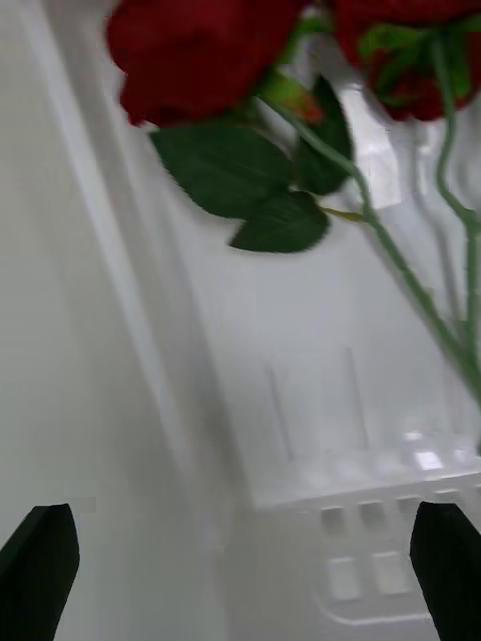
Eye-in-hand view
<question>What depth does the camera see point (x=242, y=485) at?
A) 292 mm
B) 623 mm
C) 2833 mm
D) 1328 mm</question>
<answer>A) 292 mm</answer>
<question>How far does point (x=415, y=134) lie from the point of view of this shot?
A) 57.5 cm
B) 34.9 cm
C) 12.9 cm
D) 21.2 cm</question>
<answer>D) 21.2 cm</answer>
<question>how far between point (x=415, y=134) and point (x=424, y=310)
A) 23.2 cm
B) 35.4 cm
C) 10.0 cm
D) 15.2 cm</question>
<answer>C) 10.0 cm</answer>
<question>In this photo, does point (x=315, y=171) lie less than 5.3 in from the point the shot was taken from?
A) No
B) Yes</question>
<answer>A) No</answer>
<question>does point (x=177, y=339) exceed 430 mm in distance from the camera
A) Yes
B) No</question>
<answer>B) No</answer>
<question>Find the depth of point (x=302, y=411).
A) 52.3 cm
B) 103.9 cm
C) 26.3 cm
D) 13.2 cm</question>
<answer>C) 26.3 cm</answer>
